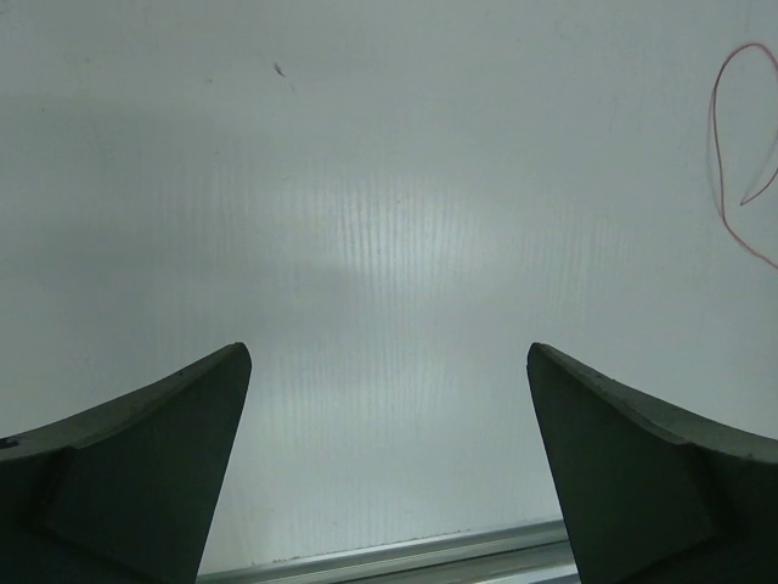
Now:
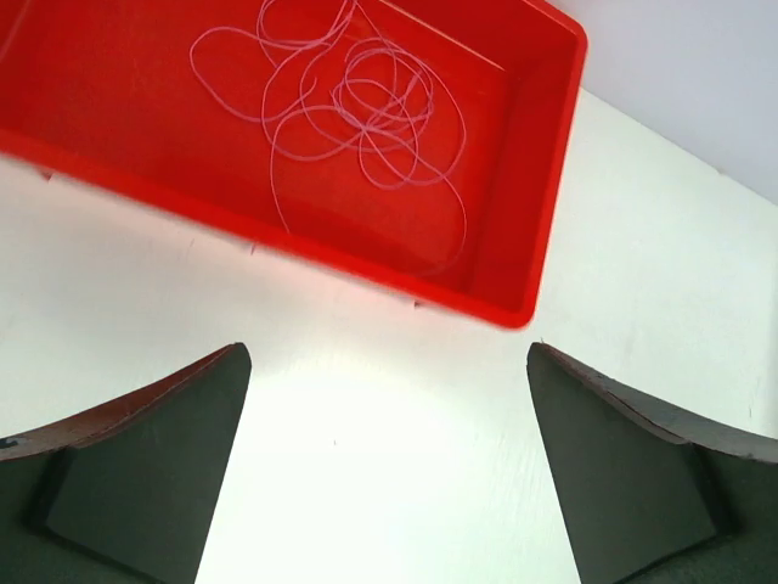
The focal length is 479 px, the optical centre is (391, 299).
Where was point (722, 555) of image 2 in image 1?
on the gripper
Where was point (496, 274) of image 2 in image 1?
out of view
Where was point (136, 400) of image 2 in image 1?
on the gripper
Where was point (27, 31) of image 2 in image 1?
out of view
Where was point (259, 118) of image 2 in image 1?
out of view
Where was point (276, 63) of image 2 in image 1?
out of view
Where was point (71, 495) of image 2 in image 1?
on the gripper
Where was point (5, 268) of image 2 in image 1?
out of view
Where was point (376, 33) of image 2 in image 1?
out of view
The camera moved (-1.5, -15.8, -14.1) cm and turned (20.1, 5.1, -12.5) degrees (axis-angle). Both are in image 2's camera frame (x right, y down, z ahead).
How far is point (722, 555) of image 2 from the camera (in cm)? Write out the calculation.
Same point in image 1: it moves with the camera, so can't triangulate
Estimated depth ≈ 6.5 cm
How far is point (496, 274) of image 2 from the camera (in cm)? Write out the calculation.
Same point in image 1: out of view, so can't triangulate
Estimated depth ≈ 42.0 cm
